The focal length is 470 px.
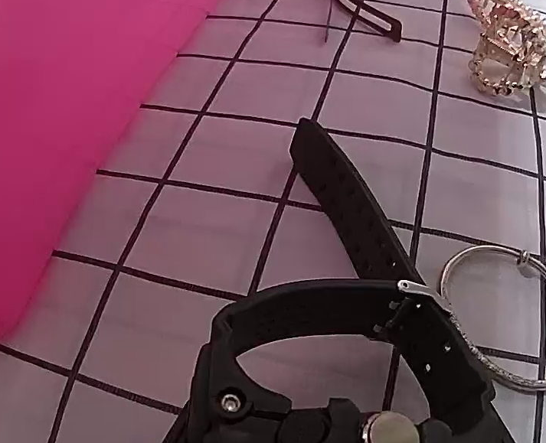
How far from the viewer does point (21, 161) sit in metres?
0.126

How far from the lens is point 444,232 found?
152 mm

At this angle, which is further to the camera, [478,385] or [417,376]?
[417,376]

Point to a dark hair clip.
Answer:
(363, 14)

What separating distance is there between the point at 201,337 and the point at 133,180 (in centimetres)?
7.2

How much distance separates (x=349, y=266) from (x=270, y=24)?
149 mm

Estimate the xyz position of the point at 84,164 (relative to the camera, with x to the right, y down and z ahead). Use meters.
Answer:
(-0.070, -0.022, 0.164)

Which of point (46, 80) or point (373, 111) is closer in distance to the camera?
point (46, 80)

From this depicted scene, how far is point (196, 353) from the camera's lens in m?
0.134

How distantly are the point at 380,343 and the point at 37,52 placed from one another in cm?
13.2

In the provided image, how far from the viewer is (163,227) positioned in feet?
0.530

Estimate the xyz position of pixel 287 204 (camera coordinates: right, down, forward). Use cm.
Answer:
(0.5, -0.6, 16.3)

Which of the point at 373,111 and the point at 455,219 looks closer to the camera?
the point at 455,219

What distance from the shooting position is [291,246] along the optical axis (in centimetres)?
15.3

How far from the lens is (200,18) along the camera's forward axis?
23.1cm

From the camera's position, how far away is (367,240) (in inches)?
5.36

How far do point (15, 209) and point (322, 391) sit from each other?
0.107m

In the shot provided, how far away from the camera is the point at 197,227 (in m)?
0.160

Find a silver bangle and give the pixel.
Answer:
(516,320)
